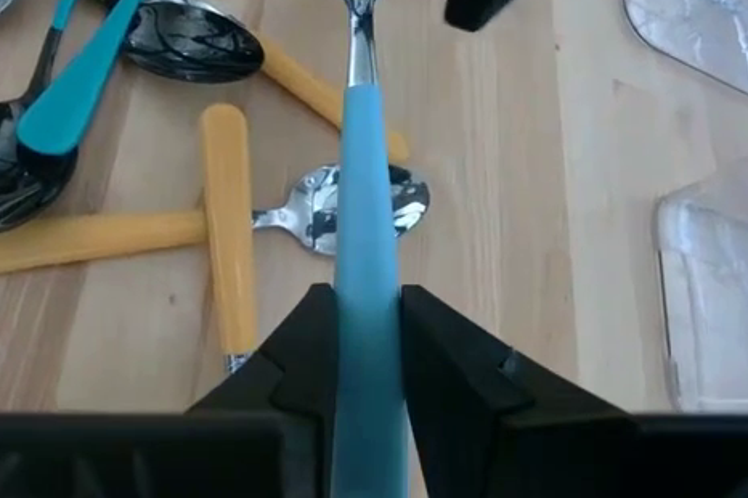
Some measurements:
[request] Is the orange handle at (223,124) small enough across to fit between gripper fingers set to 0.03 meters?
[reply] yes
[request] Tell me: right or left, which way does the orange handle have to move to be centred across the width of the photo?
[reply] right
